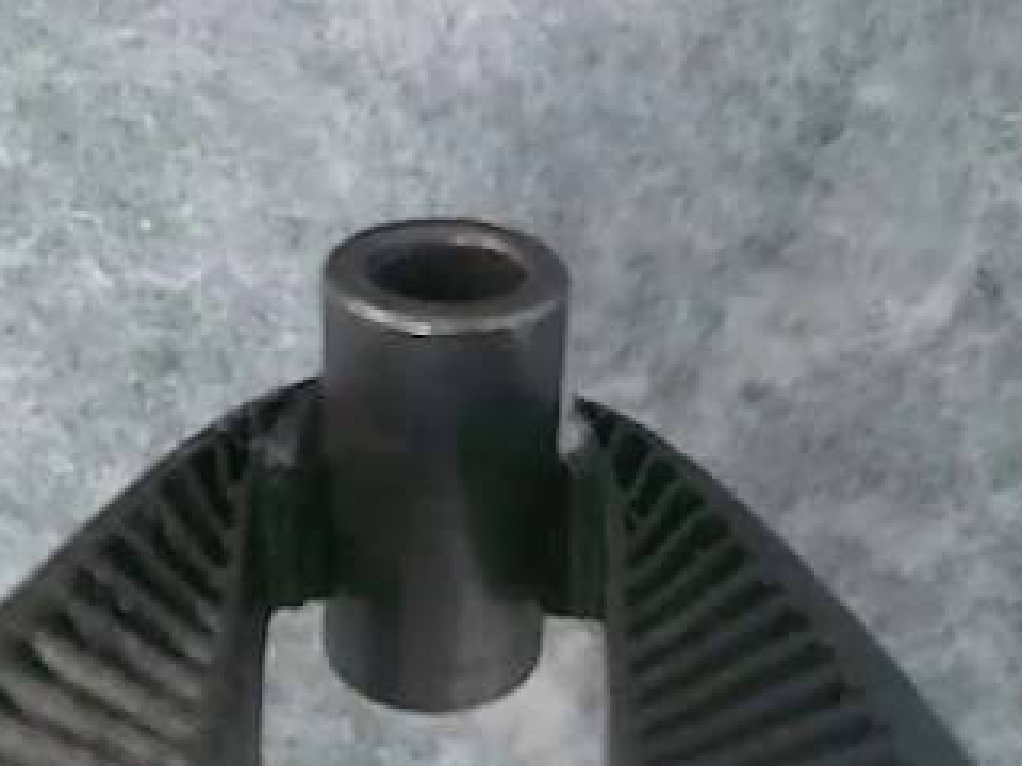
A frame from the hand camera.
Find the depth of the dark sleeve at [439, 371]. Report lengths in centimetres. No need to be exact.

11 cm

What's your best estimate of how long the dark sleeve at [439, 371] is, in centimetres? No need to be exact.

4 cm

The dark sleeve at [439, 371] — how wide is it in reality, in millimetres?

20 mm

